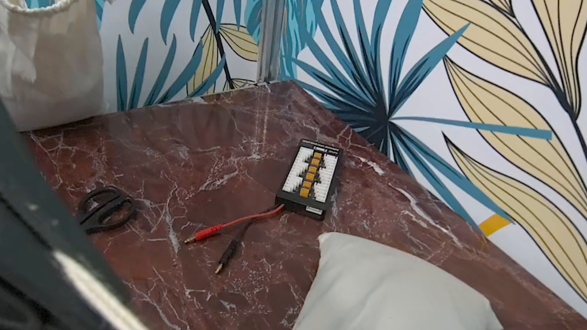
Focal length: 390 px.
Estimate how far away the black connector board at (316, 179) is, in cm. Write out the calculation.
True span ~ 6.8 cm
Edge pixels: (288, 170), (335, 186)
Span in the image = sqrt((335 - 288)**2 + (186 - 170)**2) = 50 px
Depth = focal length * true span / span in the image = 390 * 6.8 / 50 = 53.0 cm
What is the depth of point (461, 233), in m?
0.514
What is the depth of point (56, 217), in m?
0.080
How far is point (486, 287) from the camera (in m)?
0.452
